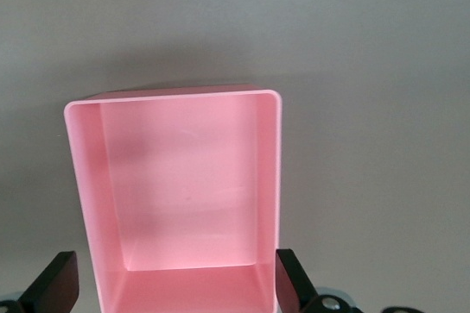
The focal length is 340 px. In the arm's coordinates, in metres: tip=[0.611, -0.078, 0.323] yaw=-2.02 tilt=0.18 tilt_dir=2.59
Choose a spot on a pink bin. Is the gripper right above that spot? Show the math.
Pink bin: at (181, 185)
Where the gripper would land: (192, 111)
Offset right in the picture ~ -0.019 m
Offset up in the picture ~ -0.116 m
Picture right, in the arm's axes = (cos(yaw), sin(yaw)) = (cos(-2.02), sin(-2.02)) = (-0.434, -0.901)
Picture up, in the arm's axes = (-sin(yaw), cos(yaw)) = (0.901, -0.434)
Move = offset right * picture right + offset up * picture up = -0.019 * (-0.434, -0.901) + (-0.116) * (0.901, -0.434) = (-0.096, 0.067) m
Target = tip + move = (0.611, -0.078) + (-0.096, 0.067) = (0.515, -0.011) m
Distance to move = sqrt((-0.096)**2 + 0.067**2) = 0.117 m
Lined up (within 0.02 m)? 0.117 >= 0.02, so no
